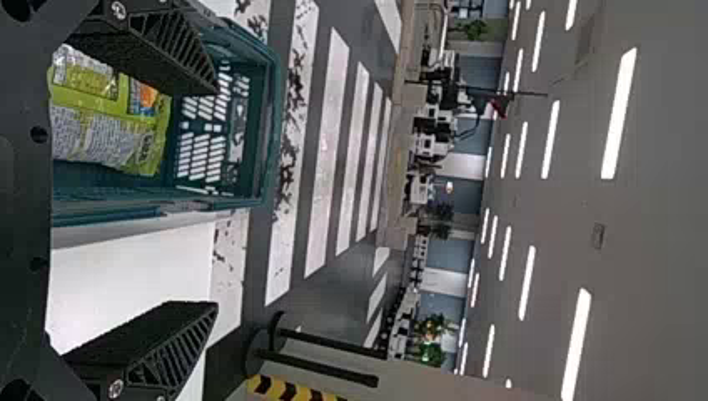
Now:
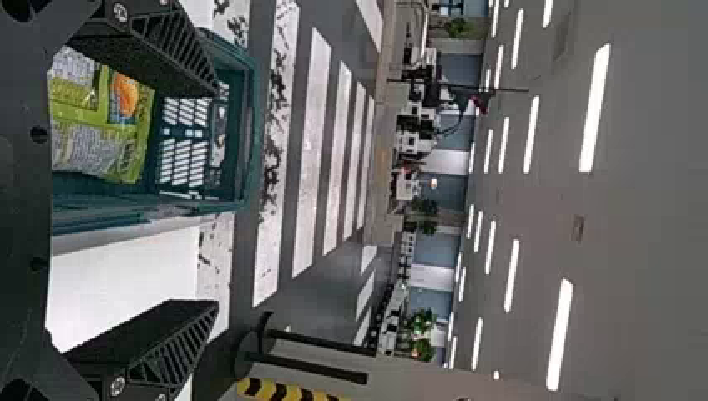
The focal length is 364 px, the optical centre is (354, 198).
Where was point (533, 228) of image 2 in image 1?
[551, 235]
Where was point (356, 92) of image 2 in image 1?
[373, 93]
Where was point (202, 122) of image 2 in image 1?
[222, 117]
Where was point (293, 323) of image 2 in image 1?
[304, 323]
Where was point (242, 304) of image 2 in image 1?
[255, 303]
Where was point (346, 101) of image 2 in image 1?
[363, 101]
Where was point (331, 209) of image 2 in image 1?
[345, 210]
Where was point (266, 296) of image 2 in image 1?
[278, 295]
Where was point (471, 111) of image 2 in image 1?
[489, 114]
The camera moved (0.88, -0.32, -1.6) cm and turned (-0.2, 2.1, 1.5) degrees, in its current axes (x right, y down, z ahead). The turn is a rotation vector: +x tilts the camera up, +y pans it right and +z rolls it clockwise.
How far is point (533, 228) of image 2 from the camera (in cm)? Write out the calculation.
In image 1: (551, 235)
Lens distortion: small
Without the rotation = (551, 235) rotated by (0.2, -2.1, -1.5) degrees = (535, 228)
Parallax in x = 535 - 533 = 2 px, too small to triangulate
Estimated depth ~ 529.9 cm
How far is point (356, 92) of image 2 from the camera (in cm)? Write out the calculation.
In image 1: (373, 93)
Lens distortion: small
Without the rotation = (373, 93) rotated by (0.2, -2.1, -1.5) degrees = (357, 91)
Parallax in x = 357 - 356 = 1 px, too small to triangulate
Estimated depth ~ 488.1 cm
